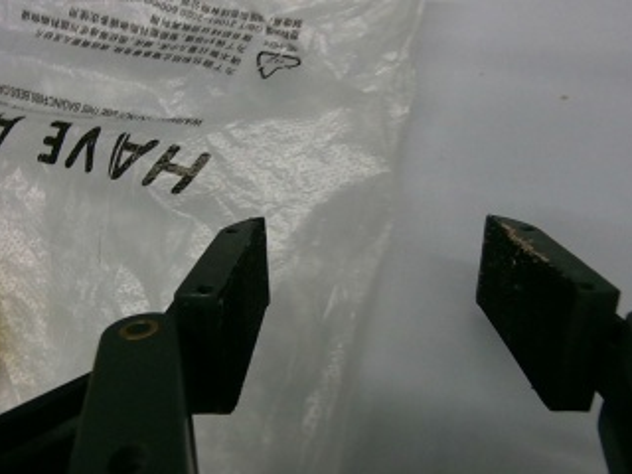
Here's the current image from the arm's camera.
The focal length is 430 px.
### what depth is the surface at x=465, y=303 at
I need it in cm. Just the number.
12.8

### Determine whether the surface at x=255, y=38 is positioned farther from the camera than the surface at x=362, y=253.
yes

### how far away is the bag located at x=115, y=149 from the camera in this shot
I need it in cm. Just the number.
15.6

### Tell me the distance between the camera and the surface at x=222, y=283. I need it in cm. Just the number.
7.8

